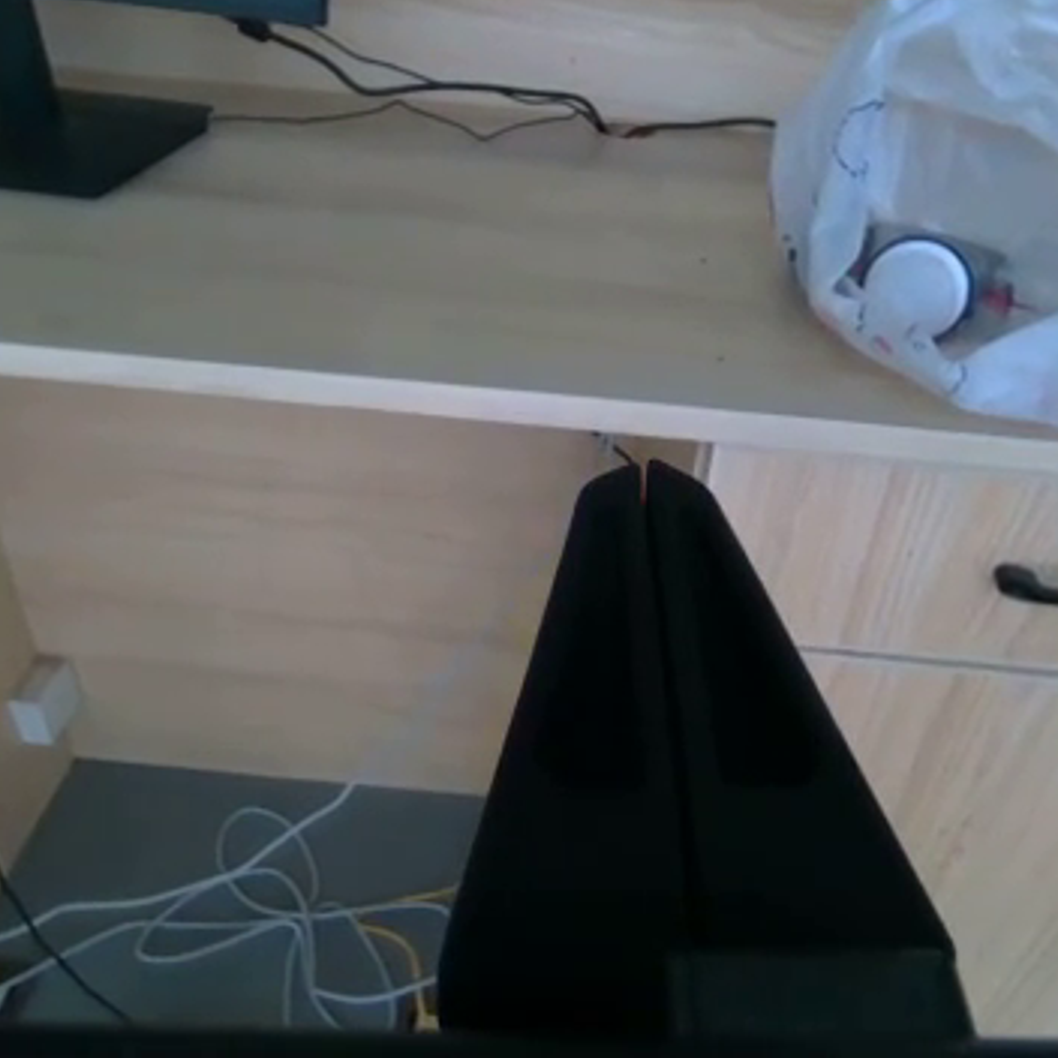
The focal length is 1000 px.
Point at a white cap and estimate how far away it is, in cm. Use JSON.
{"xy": [918, 287], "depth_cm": 52.7}
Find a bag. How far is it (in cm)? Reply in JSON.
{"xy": [1005, 127], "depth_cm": 64.9}
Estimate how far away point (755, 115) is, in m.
0.842
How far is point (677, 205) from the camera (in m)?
0.700
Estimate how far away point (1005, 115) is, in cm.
63.8
